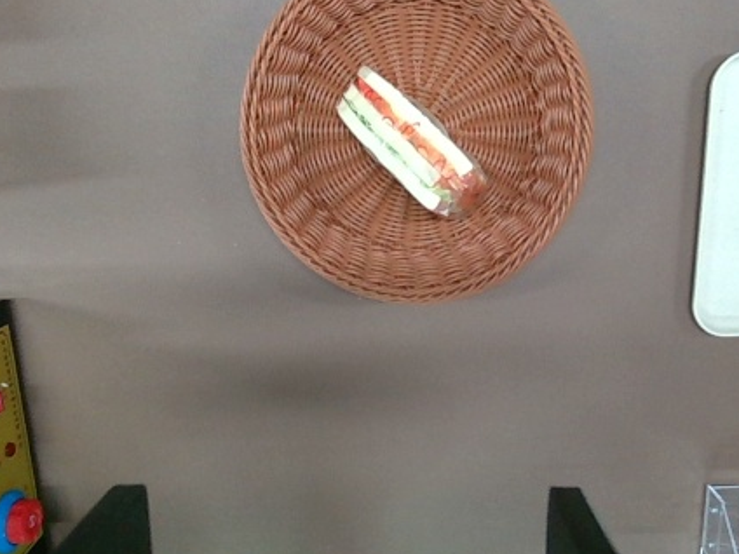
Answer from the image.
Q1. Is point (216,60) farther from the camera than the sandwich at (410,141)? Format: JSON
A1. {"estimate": true}

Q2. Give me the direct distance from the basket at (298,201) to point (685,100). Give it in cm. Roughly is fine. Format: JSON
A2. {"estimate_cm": 36}

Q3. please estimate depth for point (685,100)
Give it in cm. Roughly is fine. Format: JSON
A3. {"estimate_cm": 60}

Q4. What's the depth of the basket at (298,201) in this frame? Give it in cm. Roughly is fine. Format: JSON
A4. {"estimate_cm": 61}

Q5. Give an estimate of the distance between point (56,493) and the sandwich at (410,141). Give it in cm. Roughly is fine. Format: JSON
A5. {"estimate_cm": 53}

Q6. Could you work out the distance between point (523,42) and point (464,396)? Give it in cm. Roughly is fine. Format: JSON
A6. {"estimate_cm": 34}

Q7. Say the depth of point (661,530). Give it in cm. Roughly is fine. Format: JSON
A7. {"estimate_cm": 70}

